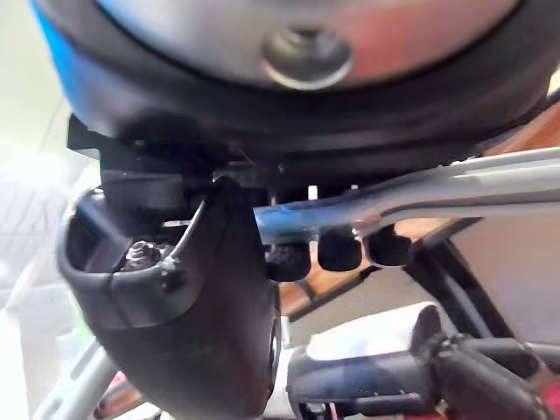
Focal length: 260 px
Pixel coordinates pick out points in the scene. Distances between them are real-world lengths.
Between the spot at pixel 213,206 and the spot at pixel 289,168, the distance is 2.2cm.
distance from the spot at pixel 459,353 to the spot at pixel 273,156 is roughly 13.4cm
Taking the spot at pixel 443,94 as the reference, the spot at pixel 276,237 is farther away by 5.4cm.
